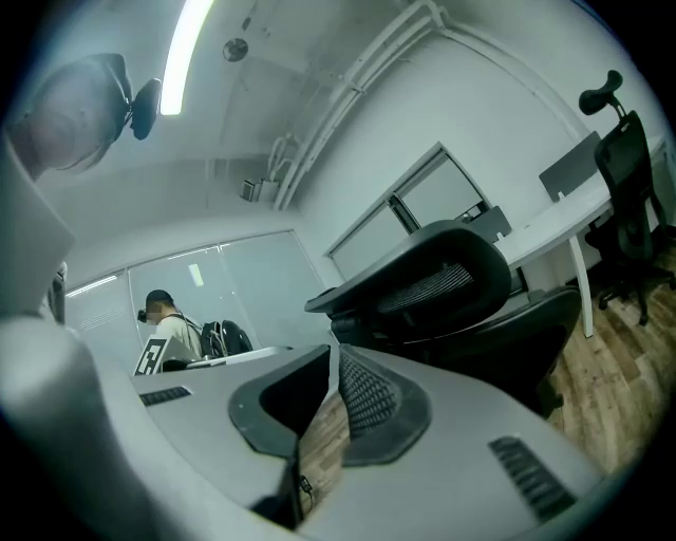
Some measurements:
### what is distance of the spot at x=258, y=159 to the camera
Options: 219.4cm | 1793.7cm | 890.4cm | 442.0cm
219.4cm

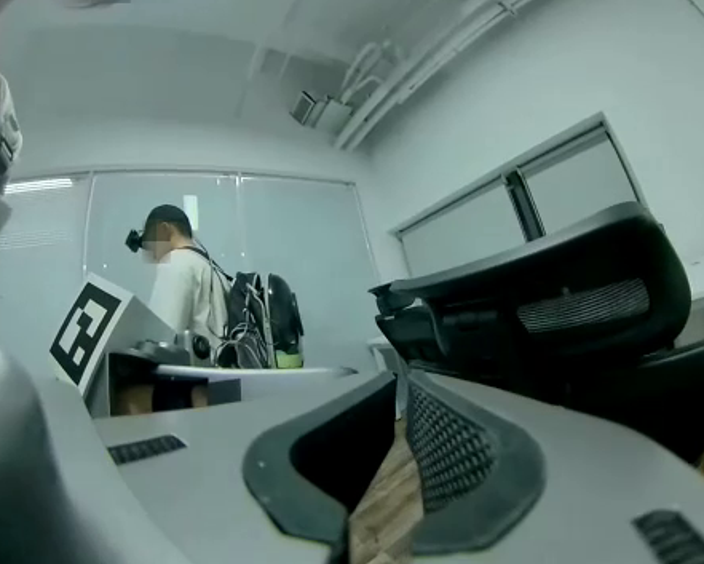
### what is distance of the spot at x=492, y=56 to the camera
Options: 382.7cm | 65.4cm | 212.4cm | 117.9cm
117.9cm

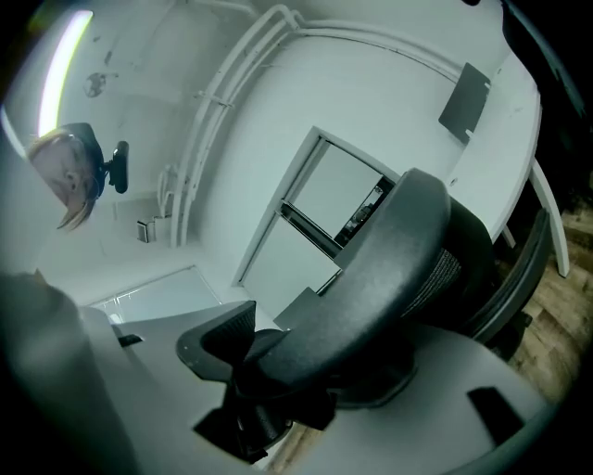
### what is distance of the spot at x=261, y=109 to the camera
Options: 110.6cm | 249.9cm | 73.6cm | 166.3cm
110.6cm

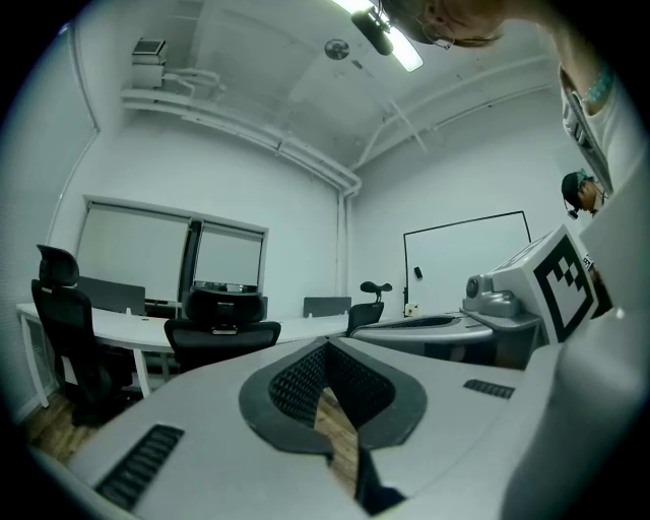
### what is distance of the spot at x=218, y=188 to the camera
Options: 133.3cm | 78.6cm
133.3cm

